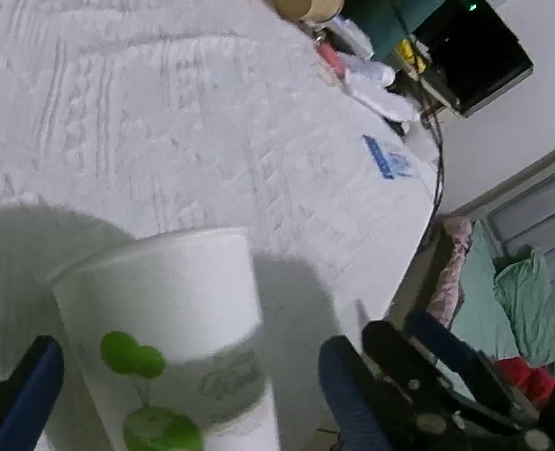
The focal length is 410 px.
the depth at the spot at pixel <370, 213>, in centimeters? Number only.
36.2
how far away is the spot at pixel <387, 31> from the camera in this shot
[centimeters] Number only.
100.0
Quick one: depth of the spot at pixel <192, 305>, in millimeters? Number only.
99
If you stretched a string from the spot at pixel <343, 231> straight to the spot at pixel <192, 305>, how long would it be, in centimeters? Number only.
22.6
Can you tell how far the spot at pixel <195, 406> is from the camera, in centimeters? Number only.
9.7
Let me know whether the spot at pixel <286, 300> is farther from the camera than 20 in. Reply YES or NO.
NO.
